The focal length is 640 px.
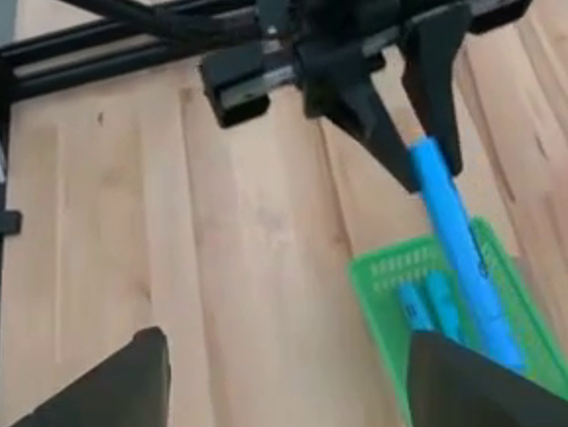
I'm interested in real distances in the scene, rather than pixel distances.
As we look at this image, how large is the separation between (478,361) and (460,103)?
0.567 m

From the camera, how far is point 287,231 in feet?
1.907

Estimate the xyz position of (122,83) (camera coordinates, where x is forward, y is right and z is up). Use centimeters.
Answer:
(70.2, -18.0, 14.3)

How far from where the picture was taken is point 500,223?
557 millimetres

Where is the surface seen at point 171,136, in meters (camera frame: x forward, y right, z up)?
(0.654, -0.116, 0.078)

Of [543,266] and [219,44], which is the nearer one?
[543,266]

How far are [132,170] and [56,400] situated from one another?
585 millimetres

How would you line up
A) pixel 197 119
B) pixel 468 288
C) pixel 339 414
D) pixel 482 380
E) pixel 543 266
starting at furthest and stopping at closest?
pixel 197 119 → pixel 543 266 → pixel 339 414 → pixel 468 288 → pixel 482 380

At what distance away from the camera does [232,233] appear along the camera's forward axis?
0.588m

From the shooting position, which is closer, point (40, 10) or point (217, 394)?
point (217, 394)

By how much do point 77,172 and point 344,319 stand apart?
319mm

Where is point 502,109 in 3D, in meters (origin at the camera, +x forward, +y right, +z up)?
(0.615, 0.201, 0.096)

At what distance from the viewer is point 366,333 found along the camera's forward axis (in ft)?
1.719

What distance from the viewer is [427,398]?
9.6 cm

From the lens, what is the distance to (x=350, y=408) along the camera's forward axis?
0.495 meters

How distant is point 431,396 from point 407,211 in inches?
19.27

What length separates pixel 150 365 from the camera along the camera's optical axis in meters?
0.086

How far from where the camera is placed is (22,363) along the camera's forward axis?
550 millimetres

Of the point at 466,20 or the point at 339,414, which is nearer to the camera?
the point at 466,20

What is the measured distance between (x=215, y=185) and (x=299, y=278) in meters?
0.131

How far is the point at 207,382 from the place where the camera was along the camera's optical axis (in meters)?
0.519

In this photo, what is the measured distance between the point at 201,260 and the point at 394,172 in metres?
0.294

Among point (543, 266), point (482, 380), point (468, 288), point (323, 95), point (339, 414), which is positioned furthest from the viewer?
point (543, 266)
